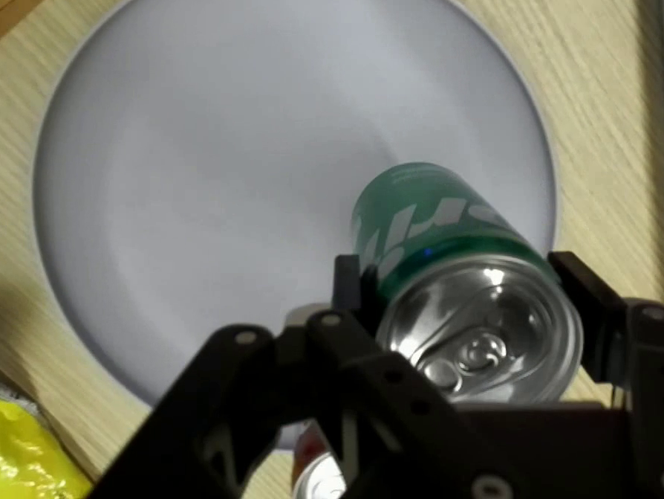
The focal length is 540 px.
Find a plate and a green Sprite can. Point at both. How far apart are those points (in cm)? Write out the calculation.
Plate: pixel (273, 77), depth ≈ 26.9 cm
Green Sprite can: pixel (481, 325), depth ≈ 13.7 cm
Gap across the image ≈ 12.3 cm
Depth gap = 26.9 - 13.7 = 13.2 cm
Total distance = √(gap across the image² + depth gap²) = √(12.3² + 13.2²) = 18.0 cm
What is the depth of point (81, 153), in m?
0.275
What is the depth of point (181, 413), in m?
0.095
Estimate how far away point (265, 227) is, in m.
0.290
